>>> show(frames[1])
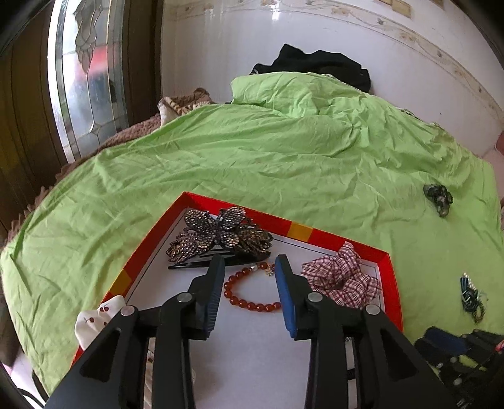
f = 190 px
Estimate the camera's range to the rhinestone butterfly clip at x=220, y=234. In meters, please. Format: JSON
{"value_m": 0.154}
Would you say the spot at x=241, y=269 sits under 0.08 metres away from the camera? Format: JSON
{"value": false}
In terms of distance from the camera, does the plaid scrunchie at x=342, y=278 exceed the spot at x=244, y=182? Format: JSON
{"value": false}
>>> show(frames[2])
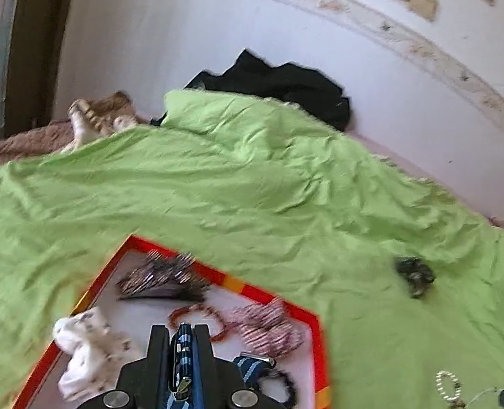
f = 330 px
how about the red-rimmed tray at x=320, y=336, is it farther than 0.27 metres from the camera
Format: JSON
{"value": true}
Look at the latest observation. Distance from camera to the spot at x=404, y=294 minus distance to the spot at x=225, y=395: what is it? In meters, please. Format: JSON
{"value_m": 0.535}
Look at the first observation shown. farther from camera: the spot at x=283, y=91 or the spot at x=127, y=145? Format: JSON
{"value": "spot at x=283, y=91"}
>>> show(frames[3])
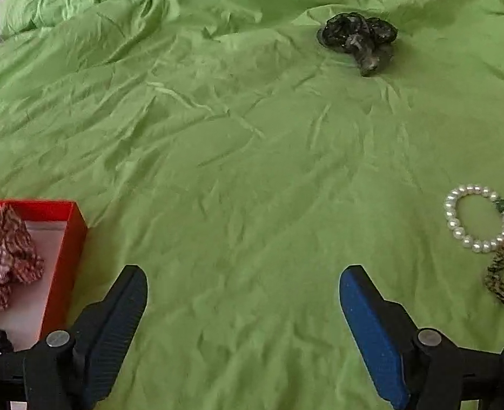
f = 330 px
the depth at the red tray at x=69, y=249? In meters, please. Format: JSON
{"value_m": 0.195}
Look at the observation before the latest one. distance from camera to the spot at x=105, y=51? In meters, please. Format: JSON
{"value_m": 0.990}
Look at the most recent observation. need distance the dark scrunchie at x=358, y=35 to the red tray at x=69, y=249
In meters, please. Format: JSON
{"value_m": 0.363}
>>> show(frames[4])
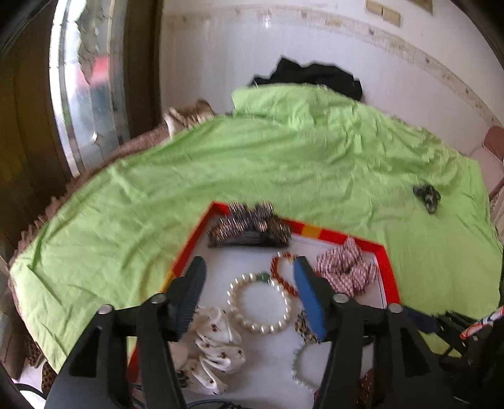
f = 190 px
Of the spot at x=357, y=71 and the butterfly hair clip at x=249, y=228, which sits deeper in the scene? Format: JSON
{"value": "spot at x=357, y=71"}
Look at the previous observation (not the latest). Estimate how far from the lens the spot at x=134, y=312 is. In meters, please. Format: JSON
{"value_m": 0.095}
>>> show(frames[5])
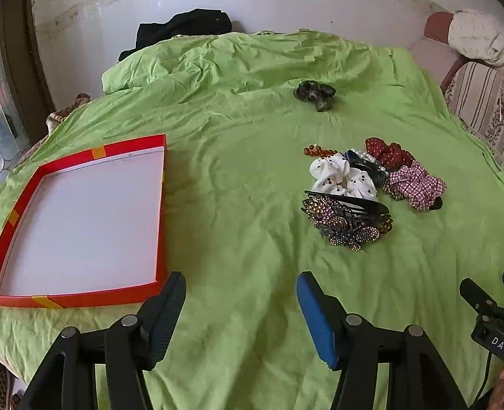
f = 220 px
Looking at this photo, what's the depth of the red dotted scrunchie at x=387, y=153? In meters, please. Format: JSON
{"value_m": 0.311}
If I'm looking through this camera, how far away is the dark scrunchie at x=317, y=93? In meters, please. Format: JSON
{"value_m": 0.452}
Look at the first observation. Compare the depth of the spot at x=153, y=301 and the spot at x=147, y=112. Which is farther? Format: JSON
{"value": "spot at x=147, y=112"}
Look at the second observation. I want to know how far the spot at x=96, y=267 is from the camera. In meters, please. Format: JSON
{"value_m": 0.336}
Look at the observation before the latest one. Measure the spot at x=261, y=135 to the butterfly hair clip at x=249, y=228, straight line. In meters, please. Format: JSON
{"value_m": 0.330}
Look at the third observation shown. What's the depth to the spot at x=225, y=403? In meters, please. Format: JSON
{"value_m": 0.152}
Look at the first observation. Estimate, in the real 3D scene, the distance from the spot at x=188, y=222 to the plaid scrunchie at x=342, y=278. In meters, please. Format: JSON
{"value_m": 0.150}
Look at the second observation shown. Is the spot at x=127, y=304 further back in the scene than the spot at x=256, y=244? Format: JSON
{"value": false}
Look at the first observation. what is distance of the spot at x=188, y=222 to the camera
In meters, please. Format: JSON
{"value_m": 0.155}
